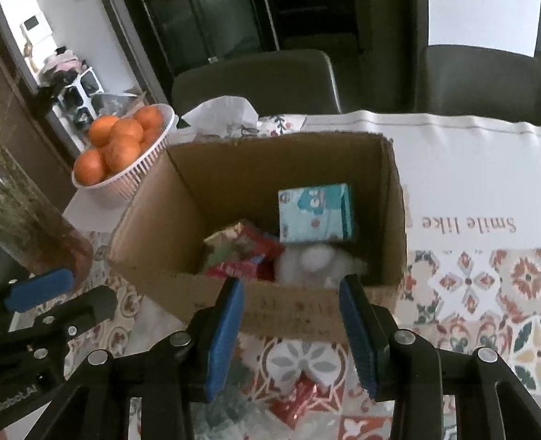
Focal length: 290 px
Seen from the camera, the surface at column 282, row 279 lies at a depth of 28.2 centimeters.
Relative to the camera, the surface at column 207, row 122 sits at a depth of 44.4 centimeters.
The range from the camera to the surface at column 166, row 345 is 7.7 centimeters.
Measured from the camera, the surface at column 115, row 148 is 42.8 centimeters away.
